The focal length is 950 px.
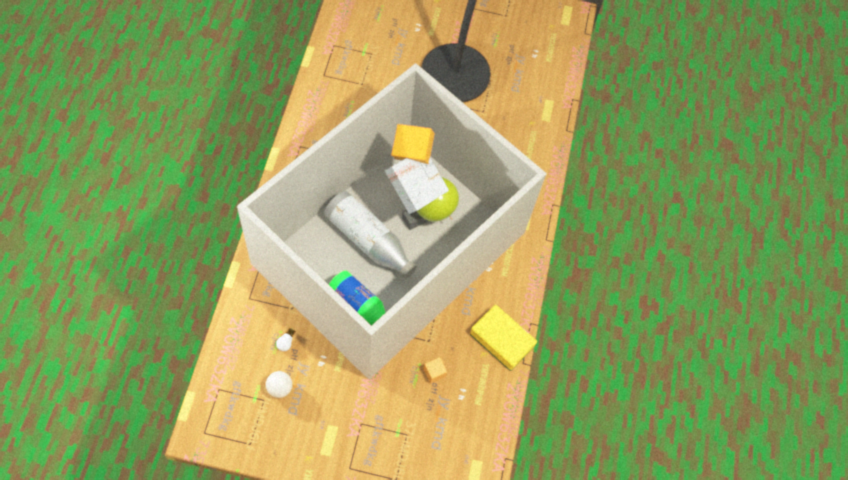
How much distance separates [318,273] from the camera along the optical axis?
168.3 cm

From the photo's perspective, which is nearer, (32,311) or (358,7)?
(358,7)

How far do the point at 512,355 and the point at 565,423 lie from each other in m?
0.677

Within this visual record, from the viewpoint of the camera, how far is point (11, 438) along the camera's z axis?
2.117m

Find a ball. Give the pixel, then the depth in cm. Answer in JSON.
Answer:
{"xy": [279, 384], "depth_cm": 155.0}

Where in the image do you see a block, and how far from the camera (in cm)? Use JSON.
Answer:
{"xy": [413, 143], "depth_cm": 158.5}

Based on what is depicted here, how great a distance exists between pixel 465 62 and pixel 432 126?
23.4 centimetres

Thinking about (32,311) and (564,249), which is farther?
(564,249)

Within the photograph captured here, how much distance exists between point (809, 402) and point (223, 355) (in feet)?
4.742

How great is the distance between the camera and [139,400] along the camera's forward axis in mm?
2173

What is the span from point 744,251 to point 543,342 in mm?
597

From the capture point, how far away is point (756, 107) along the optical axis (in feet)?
8.682

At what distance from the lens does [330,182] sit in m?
1.678

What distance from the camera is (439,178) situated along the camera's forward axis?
1.619 meters

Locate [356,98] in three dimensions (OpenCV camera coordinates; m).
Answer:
(-0.132, -0.276, 1.852)

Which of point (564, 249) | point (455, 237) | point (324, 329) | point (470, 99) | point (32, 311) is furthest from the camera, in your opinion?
point (564, 249)

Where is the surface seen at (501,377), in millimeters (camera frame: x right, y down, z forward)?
(133, 235, 1624)

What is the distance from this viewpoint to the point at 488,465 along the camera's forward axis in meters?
1.557

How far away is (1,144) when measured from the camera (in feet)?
7.995
